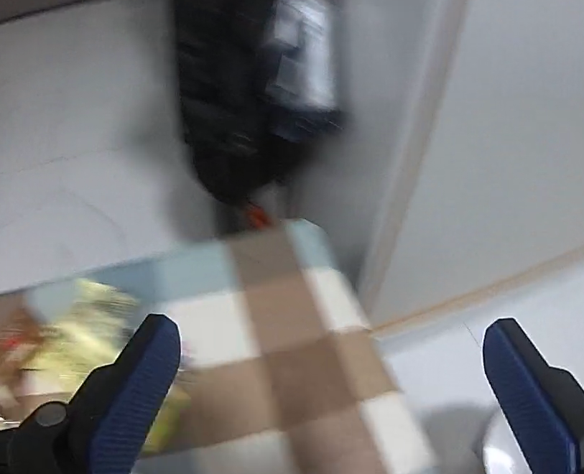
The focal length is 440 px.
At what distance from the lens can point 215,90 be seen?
477 mm

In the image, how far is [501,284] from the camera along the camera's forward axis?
0.729 meters

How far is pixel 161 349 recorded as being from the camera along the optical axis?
0.333 feet

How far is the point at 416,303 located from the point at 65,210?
2.689 ft

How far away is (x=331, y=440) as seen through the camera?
0.937 ft

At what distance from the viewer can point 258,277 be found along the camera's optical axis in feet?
1.220

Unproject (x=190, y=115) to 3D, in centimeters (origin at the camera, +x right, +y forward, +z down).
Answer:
(-12.2, 50.3, -14.3)

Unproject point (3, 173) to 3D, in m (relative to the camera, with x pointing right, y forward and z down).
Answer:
(-0.810, 1.040, -0.162)

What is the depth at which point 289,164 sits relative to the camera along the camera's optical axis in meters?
0.572

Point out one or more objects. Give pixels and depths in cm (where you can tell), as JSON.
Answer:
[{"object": "bin", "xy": [498, 467]}, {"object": "checked blue-and-brown tablecloth", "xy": [299, 437], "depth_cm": 28.7}]

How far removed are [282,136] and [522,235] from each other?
1.296ft

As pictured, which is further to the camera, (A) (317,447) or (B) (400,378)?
(B) (400,378)

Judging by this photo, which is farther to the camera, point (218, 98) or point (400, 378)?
point (400, 378)

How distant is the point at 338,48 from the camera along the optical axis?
42.7cm

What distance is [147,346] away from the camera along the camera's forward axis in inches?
3.76

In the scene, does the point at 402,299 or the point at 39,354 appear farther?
the point at 402,299

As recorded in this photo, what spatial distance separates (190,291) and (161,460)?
142mm

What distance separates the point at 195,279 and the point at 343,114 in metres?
0.237
